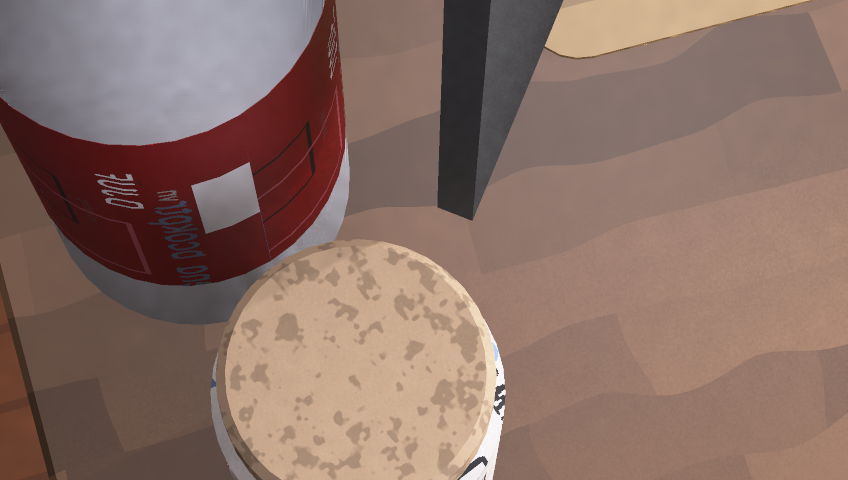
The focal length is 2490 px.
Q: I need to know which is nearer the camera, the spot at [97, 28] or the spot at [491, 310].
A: The spot at [97, 28]
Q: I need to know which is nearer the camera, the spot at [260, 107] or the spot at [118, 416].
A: The spot at [260, 107]
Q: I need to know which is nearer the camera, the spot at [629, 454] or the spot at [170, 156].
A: The spot at [170, 156]
